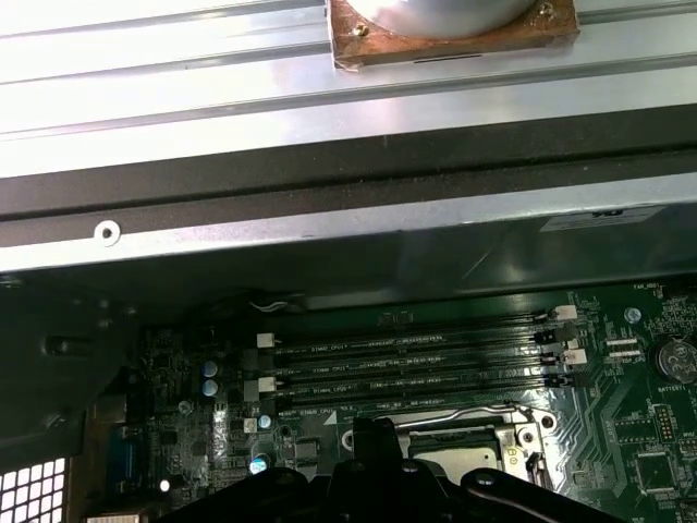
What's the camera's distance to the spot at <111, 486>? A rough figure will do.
Roughly 20 cm
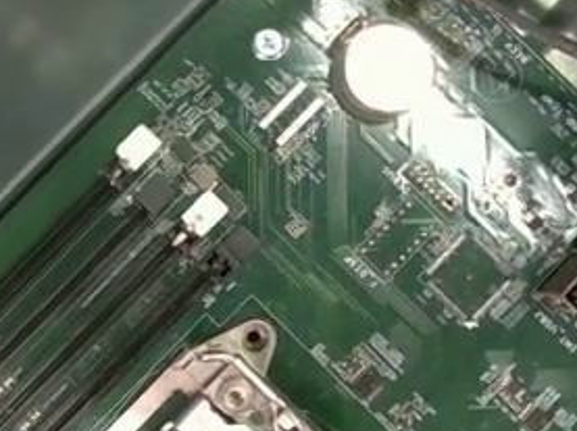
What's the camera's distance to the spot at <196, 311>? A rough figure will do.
Roughly 20 cm
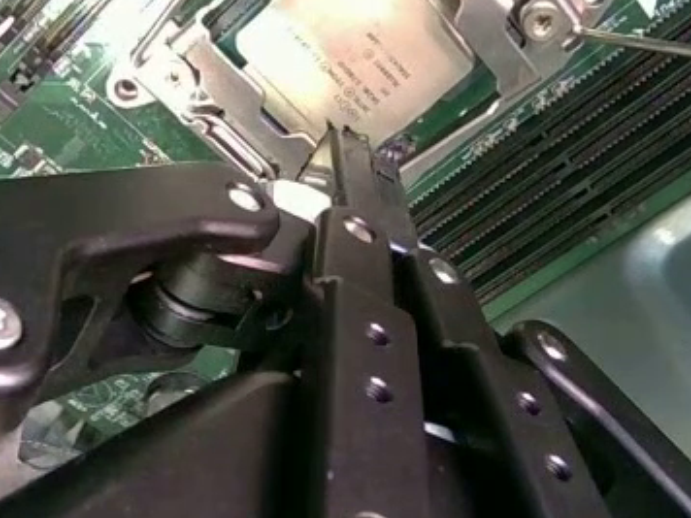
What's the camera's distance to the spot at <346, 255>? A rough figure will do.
Roughly 11 cm
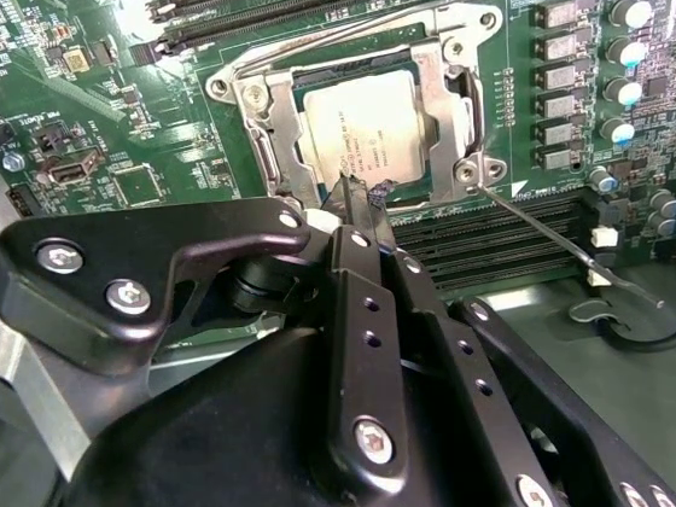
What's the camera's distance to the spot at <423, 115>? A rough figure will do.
Roughly 17 cm
